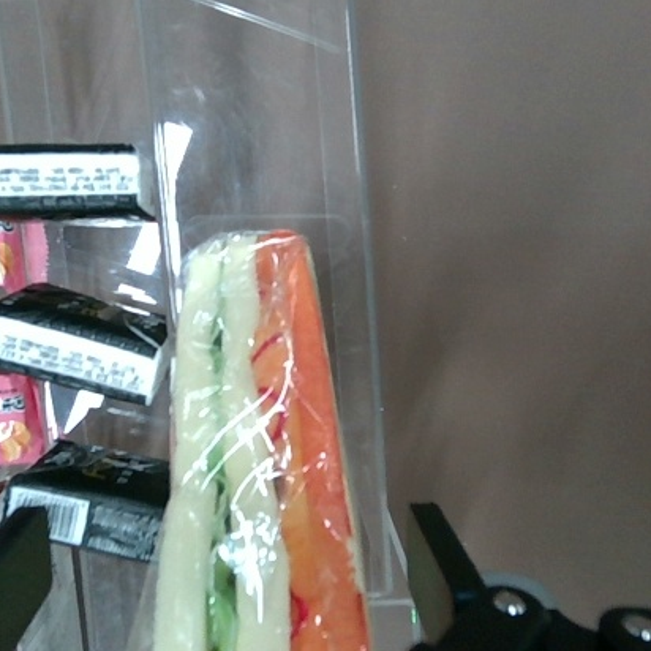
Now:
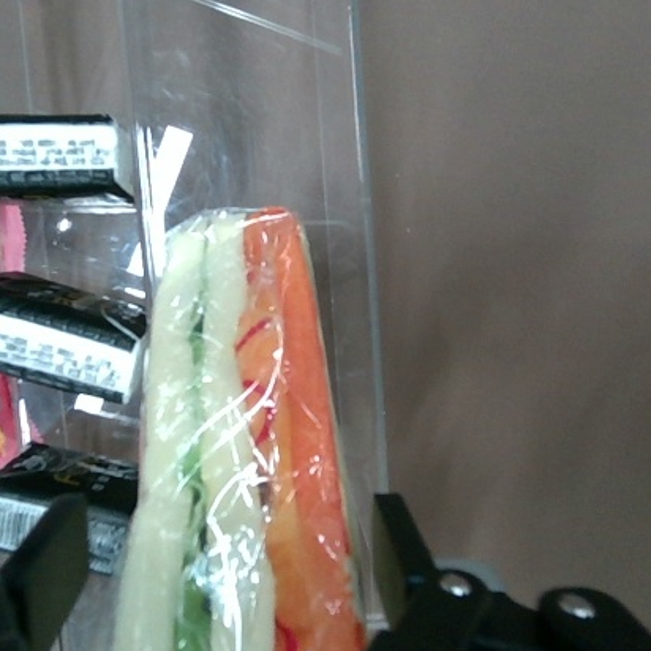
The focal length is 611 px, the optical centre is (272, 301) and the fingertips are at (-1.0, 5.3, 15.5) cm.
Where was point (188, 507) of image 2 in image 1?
[214, 497]
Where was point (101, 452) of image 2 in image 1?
[120, 448]
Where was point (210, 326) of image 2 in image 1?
[229, 339]
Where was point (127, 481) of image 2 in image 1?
[148, 474]
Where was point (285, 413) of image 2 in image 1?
[295, 416]
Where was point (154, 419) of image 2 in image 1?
[181, 421]
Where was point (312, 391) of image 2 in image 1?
[318, 396]
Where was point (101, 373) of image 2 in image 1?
[126, 378]
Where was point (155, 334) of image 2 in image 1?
[180, 347]
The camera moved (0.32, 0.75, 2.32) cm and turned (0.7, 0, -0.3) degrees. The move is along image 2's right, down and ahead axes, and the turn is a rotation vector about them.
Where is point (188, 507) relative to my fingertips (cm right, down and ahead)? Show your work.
Same point in image 1: (214, 497)
Lens distortion: small
Corrected for the turn = (214, 497) rotated by (-0.7, 0, 0.3) degrees = (213, 505)
Shift in x = 213 - 188 = 25 px
Pixels from centre = 213 - 272 = -59 px
Depth = (focal length * move right - pixels from centre * move ahead) / shift = (611 * 0.32 - (-59) * 2.32) / 25 = (195.52 - (-136.88)) / 25 = 332.4 / 25 = 13.3 cm
Right of the camera = (x - centre x) * depth / focal length = (188 - 272) * 13.3 / 611 = -1.8 cm
Down from the camera = (y - centre y) * depth / focal length = (507 - 301) * 13.3 / 611 = 4.5 cm
Offset = (right, down, depth) - fingertips = (-1.8, 4.5, 13.3) - (-1.0, 5.3, 15.5) = (-0.8, -0.8, -2.2) cm
If I closed now, would that point be between the fingertips? maybe
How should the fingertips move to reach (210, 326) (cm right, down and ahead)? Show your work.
Same point in image 1: (229, 339)
Lens distortion: small
Corrected for the turn = (229, 339) rotated by (-0.7, 0, 0.3) degrees = (229, 346)
Shift in y = 346 - 326 = 20 px
Pixels from centre = 346 - 301 = 45 px
Depth = (focal length * move down - pixels from centre * move ahead) / shift = (611 * 0.75 - 45 * 2.32) / 20 = (458.25 - 104.4) / 20 = 353.85 / 20 = 17.7 cm
Right of the camera = (x - centre x) * depth / focal length = (210 - 272) * 17.7 / 611 = -1.8 cm
Down from the camera = (y - centre y) * depth / focal length = (326 - 301) * 17.7 / 611 = 0.7 cm
Offset = (right, down, depth) - fingertips = (-1.8, 0.7, 17.7) - (-1.0, 5.3, 15.5) = (-0.8, -4.6, 2.2) cm
If I closed now, would that point be between the fingertips? no
